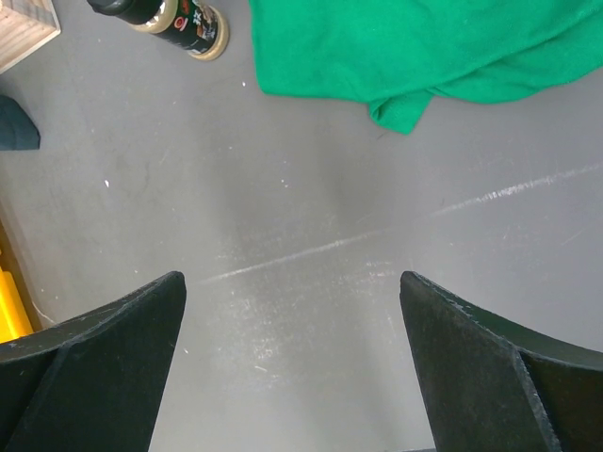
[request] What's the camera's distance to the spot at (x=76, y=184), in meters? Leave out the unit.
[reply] 0.37
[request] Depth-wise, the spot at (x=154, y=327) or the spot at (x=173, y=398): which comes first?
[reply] spot at (x=154, y=327)
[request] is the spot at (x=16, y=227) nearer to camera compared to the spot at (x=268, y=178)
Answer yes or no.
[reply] No
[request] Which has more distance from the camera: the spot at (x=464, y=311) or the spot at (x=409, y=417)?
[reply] spot at (x=409, y=417)
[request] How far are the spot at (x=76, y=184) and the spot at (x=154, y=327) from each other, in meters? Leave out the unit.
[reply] 0.31
